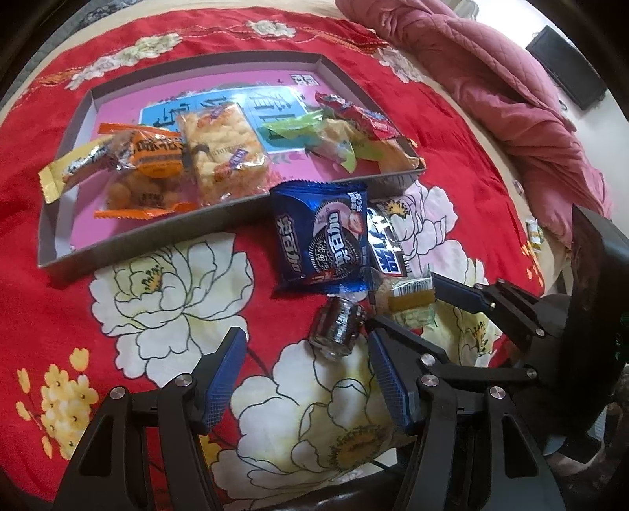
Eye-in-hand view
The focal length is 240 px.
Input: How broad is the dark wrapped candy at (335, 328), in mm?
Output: Close to 27 mm.
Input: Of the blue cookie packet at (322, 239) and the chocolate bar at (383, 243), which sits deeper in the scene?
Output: It's the chocolate bar.
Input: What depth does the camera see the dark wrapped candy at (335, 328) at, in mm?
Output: Approximately 135 mm.
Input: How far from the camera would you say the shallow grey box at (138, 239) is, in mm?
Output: 110 mm, roughly.
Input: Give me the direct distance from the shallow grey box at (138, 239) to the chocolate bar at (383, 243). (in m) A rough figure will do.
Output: Looks like 0.16 m.
